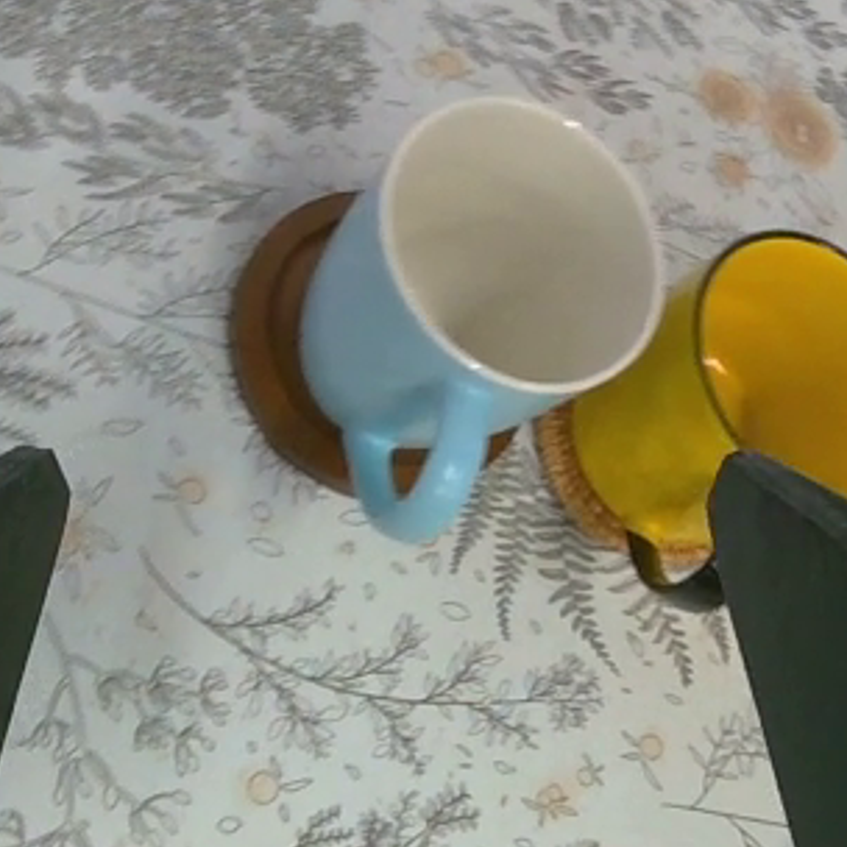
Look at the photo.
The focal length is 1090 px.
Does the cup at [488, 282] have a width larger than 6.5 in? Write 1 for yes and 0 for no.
0

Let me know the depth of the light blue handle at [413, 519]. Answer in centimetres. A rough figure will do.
Roughly 26 cm from the viewpoint.

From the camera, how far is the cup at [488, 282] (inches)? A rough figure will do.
14 in or so.

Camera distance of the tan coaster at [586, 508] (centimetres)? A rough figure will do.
Roughly 38 cm.

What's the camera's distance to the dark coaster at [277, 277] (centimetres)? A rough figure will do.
Looks like 36 cm.

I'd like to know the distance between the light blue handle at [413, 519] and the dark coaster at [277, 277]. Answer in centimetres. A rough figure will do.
It's about 12 cm.

